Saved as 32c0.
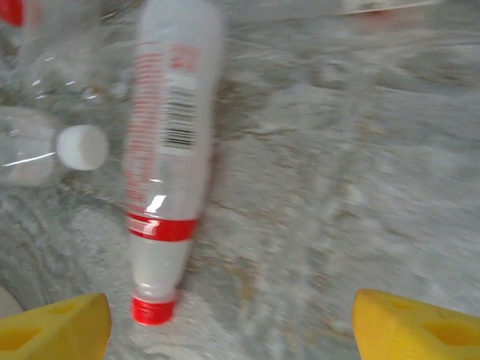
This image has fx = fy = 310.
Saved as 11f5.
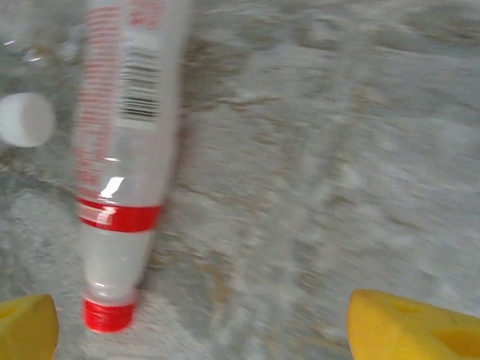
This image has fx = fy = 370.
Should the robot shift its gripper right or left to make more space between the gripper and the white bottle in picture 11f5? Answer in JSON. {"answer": "right"}
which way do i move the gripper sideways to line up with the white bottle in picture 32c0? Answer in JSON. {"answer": "left"}
